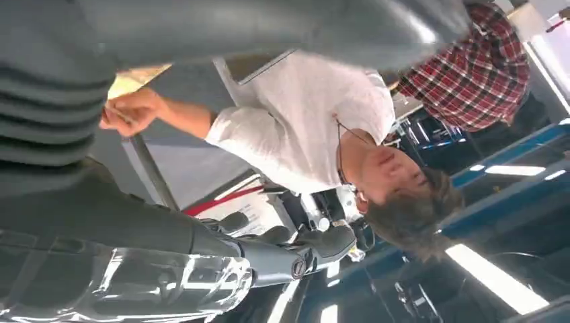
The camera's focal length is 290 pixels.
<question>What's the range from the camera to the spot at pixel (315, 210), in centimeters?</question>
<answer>I'd estimate 204.8 cm.</answer>
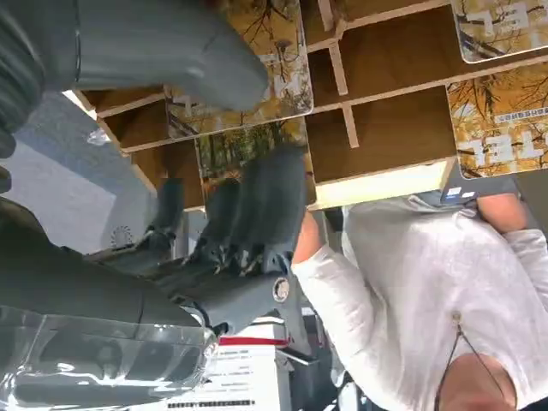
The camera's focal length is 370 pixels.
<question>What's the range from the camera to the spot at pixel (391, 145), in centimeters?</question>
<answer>I'd estimate 16.5 cm.</answer>
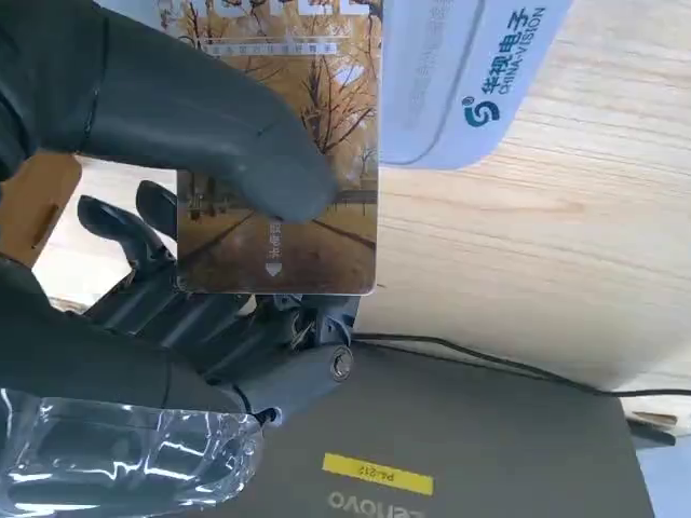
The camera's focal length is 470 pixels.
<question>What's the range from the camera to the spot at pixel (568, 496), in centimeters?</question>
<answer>I'd estimate 33.2 cm.</answer>
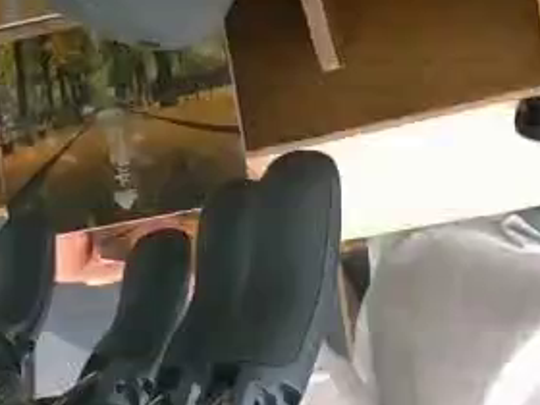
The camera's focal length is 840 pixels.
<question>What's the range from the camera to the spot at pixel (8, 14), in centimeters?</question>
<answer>I'd estimate 13.9 cm.</answer>
